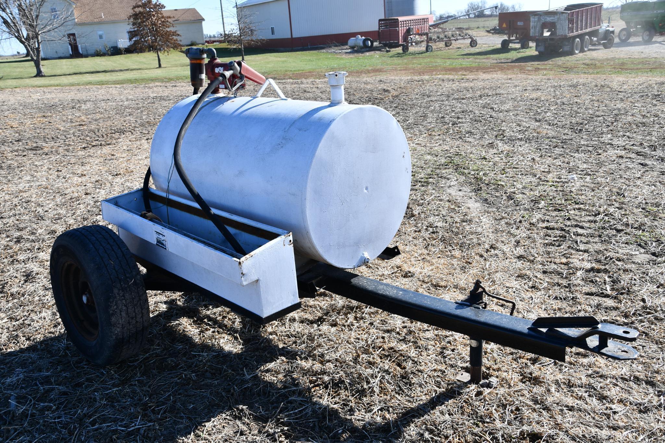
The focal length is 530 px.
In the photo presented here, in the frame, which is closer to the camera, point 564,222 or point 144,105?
point 564,222

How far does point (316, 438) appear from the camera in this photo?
9.84 feet

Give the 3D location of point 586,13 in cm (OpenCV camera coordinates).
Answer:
(1305, -1071, 2736)

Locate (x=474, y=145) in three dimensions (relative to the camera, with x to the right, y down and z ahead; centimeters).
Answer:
(244, -131, 914)

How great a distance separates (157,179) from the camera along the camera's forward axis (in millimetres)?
4328

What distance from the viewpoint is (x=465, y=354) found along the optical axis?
366cm

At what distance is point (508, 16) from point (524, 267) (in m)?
30.4

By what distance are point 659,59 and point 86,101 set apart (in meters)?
22.2

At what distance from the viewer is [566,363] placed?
3514mm

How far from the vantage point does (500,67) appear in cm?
2222

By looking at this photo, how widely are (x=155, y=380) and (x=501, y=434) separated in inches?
86.7

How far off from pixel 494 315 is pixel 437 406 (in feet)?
2.55

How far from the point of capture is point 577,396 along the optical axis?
10.4 feet

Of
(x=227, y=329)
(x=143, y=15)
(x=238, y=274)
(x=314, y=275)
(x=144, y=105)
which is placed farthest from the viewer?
(x=143, y=15)

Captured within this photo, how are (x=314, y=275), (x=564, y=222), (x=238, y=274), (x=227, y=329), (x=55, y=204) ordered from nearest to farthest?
(x=238, y=274) → (x=314, y=275) → (x=227, y=329) → (x=564, y=222) → (x=55, y=204)

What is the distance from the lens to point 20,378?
3.61 m

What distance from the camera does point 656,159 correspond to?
294 inches

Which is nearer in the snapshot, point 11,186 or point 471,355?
point 471,355

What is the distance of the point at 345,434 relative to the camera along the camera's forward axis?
119 inches

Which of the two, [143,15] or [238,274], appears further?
[143,15]

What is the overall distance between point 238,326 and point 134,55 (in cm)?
4728

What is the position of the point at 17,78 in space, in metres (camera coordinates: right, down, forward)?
(-18.67, -8.44, 31.55)

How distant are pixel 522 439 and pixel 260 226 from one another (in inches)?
74.1
